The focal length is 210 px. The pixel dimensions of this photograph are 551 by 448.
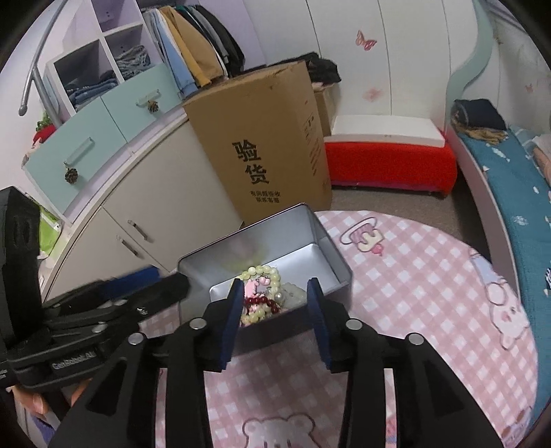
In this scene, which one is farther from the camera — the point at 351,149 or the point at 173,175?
the point at 351,149

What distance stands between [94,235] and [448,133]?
1791 mm

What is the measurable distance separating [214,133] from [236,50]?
0.66 meters

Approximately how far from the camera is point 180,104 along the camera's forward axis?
31.92 inches

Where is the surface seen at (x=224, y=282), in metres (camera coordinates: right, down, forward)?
(-0.065, 0.063, 0.252)

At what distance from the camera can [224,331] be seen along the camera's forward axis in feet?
0.25

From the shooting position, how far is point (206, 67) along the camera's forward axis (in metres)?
0.74

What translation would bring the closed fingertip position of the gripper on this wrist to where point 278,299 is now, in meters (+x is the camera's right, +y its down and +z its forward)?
(0.000, 0.031, 0.073)

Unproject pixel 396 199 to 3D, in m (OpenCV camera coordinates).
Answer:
(0.714, -0.187, 1.117)

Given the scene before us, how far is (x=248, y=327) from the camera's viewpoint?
0.458 ft

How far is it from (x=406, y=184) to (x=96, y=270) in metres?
1.49

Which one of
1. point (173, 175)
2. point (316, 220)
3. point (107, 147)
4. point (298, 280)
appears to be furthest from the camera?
point (173, 175)

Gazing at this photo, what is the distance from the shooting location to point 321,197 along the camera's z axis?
1.02 m

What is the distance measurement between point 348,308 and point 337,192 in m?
1.19

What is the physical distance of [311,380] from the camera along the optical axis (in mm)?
156

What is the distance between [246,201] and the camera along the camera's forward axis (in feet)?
3.51

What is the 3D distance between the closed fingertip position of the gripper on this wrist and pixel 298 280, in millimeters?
103

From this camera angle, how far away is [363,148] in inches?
38.53

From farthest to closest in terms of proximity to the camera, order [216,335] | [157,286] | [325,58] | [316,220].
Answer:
1. [325,58]
2. [316,220]
3. [157,286]
4. [216,335]

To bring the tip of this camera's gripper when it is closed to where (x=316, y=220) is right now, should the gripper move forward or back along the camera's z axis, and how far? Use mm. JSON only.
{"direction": "forward", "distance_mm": 55}

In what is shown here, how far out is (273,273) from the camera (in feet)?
0.75

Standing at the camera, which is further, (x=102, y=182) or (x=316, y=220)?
(x=102, y=182)

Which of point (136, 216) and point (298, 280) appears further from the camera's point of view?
point (136, 216)

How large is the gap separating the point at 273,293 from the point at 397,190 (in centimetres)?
125.2

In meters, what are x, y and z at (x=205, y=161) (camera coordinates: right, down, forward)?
(-0.329, -0.322, 0.915)

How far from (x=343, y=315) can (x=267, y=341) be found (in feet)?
0.39

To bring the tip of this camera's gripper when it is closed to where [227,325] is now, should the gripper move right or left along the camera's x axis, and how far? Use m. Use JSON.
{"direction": "left", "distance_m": 0.022}
